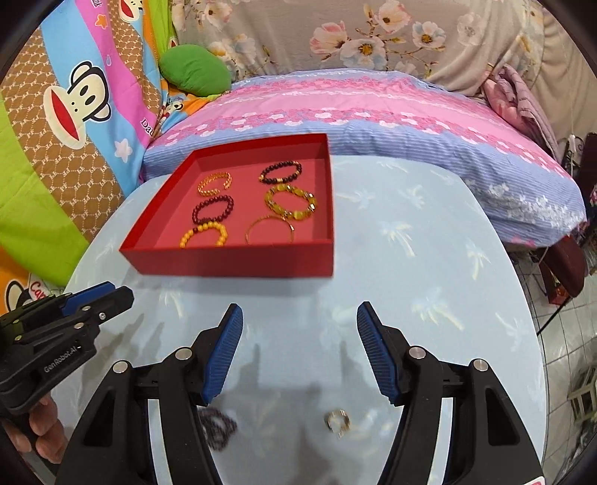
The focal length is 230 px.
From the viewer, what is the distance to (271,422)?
0.137 m

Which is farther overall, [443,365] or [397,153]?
[397,153]

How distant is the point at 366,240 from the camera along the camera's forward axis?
23.9 centimetres

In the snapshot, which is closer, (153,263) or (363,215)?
(153,263)

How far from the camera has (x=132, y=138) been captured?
1.321 feet

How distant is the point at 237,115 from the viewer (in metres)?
0.504

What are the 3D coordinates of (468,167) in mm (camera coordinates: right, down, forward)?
(330, -164, 344)

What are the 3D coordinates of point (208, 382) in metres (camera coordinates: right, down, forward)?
(-0.031, 0.045, 0.065)

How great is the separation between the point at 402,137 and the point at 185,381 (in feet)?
1.479

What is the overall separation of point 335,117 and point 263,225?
31.4 cm

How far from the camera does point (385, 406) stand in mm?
134

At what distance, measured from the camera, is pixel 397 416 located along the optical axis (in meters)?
0.127

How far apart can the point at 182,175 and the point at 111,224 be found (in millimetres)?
184

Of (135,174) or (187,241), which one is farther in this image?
(135,174)

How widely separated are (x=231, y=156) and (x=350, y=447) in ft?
1.387

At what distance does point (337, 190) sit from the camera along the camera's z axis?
0.988 feet

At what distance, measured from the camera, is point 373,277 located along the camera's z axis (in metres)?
0.210
